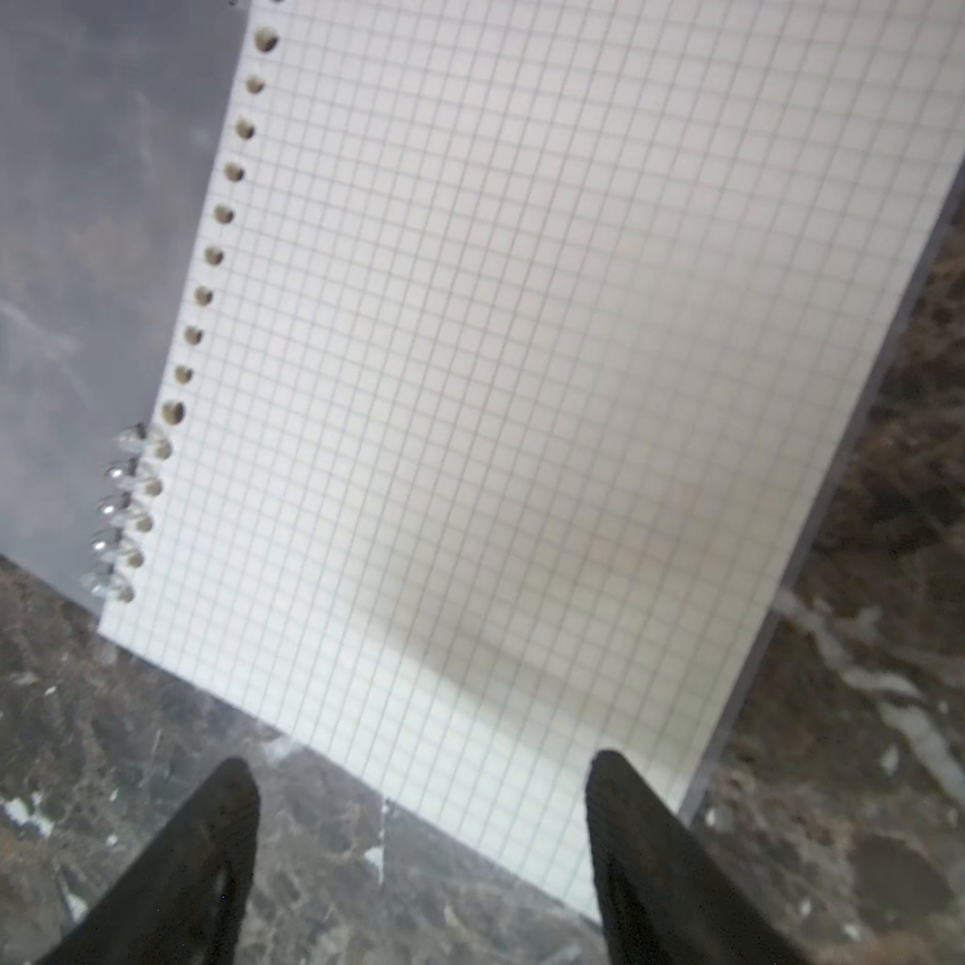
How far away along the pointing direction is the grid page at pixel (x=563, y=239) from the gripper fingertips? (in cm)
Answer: Measured along the approach axis, the fingertips are short of the grid page at pixel (x=563, y=239) by 6.2 cm.
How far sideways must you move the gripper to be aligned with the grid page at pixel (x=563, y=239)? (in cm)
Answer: The lateral shift required before the jaws line up with the grid page at pixel (x=563, y=239) is 3.0 cm right.
